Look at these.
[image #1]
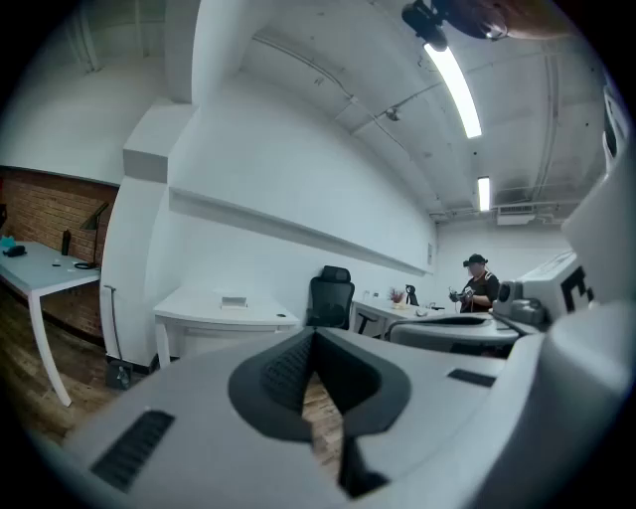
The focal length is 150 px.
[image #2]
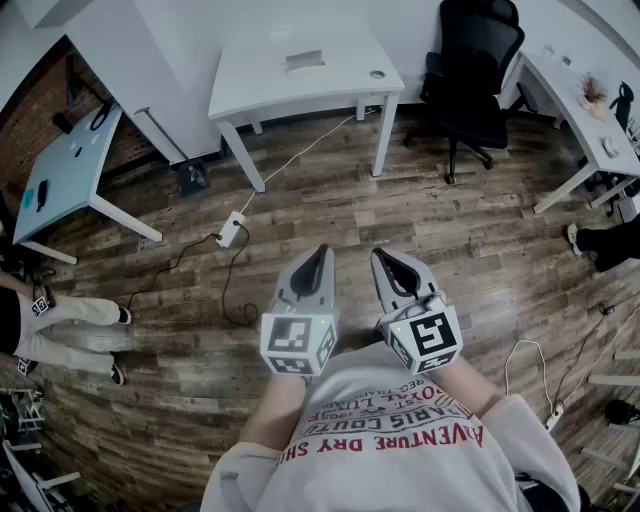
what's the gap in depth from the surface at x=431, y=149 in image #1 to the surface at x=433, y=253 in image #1 approx. 1.83 m
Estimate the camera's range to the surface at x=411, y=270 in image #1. approx. 3.02 m
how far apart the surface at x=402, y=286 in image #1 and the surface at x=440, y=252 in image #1 approx. 2.37 m
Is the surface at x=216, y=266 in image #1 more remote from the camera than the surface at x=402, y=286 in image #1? no
